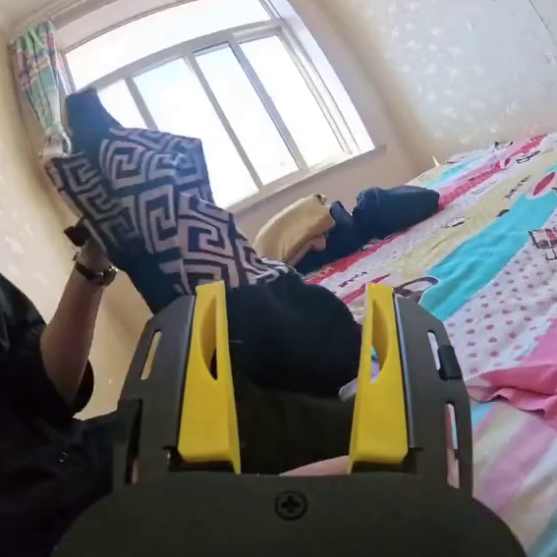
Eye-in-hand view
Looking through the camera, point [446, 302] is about 31.4cm away.
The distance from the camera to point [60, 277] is 111.8cm.
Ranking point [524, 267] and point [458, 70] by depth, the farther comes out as point [458, 70].
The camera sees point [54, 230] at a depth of 121.7cm.
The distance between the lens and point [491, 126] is 118.0cm.
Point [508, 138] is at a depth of 112.3cm.
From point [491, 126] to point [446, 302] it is 163.1cm.
